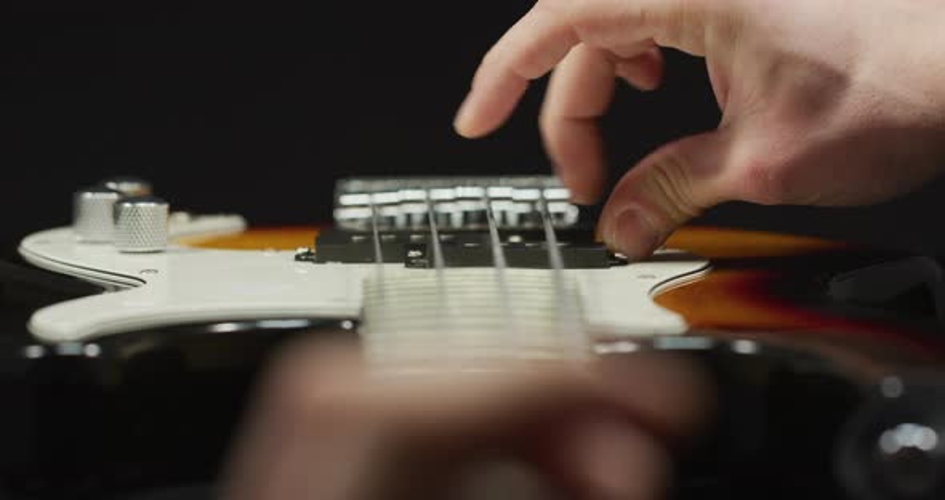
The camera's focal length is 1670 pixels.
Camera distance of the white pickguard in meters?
about 0.573 m
